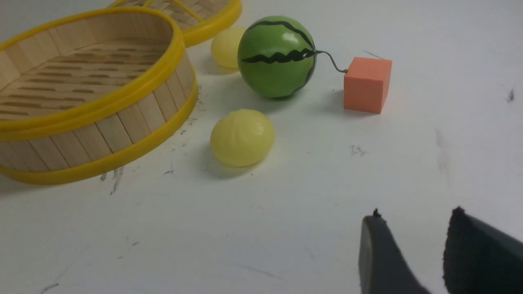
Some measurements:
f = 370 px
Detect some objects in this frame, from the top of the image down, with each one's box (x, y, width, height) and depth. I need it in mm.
1. round bamboo steamer basket: [0, 7, 198, 178]; 381 mm
2. green watermelon: [238, 16, 78, 82]; 324 mm
3. yellow ball: [211, 27, 35, 42]; 410 mm
4. orange block: [344, 57, 48, 57]; 316 mm
5. yellow ball: [210, 109, 65, 58]; 292 mm

